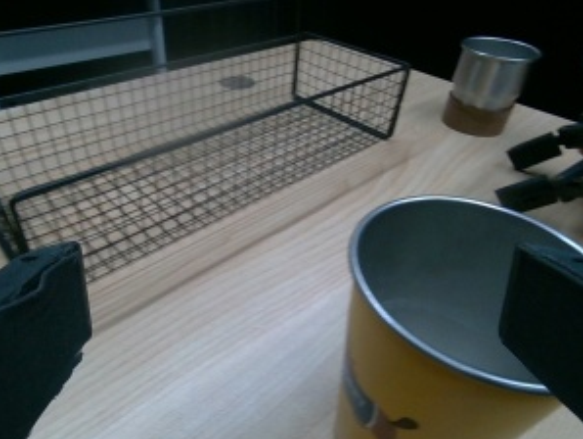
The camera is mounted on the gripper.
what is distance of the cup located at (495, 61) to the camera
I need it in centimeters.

41.9 centimeters

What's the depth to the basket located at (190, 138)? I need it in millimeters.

269 millimeters

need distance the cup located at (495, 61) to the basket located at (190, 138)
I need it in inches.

13.3 inches

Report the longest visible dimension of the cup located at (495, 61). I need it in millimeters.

112 millimeters

